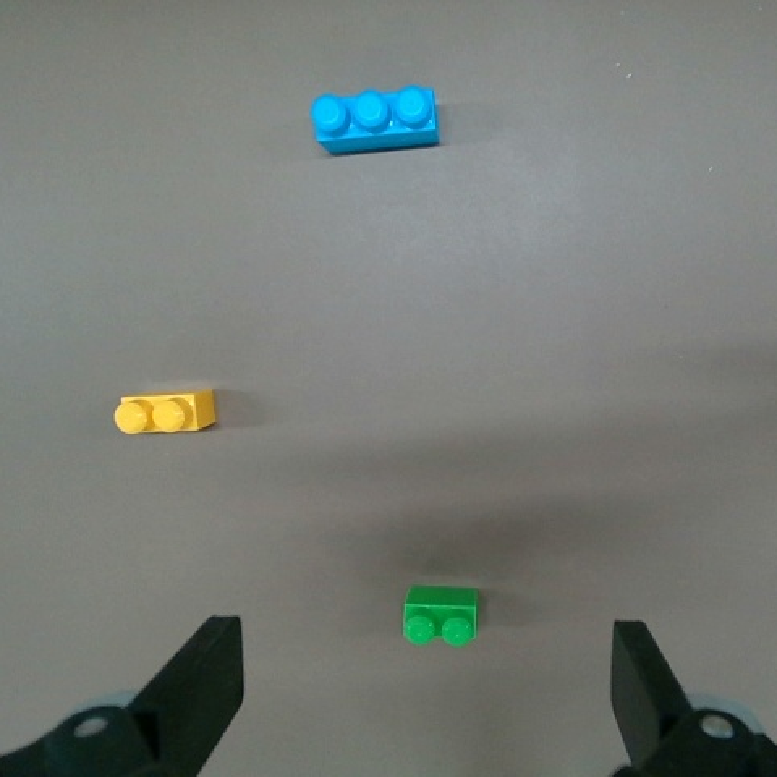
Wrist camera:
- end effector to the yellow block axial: 14 inches
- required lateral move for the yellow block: Left
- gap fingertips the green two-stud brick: 15 inches
